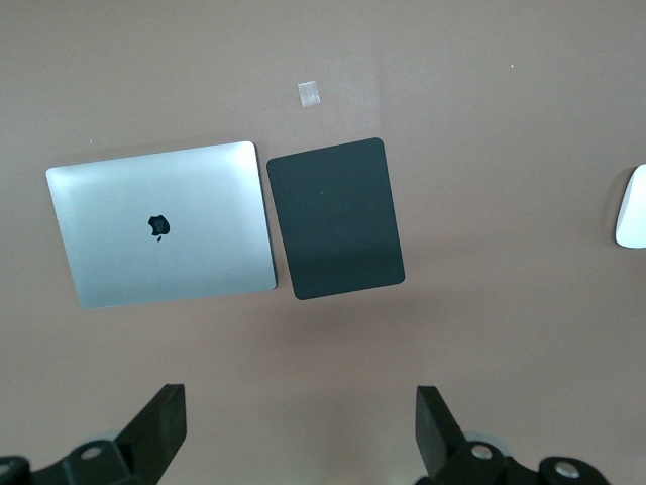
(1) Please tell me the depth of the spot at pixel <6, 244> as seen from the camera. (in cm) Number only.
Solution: 58.1
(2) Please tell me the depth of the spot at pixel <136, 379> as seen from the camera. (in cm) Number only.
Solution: 61.8
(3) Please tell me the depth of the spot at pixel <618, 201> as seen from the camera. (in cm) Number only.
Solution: 52.5
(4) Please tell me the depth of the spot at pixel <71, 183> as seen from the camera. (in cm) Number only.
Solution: 54.8
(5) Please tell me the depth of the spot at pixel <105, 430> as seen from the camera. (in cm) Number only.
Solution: 64.1
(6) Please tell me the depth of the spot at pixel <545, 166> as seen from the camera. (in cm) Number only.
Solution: 52.0
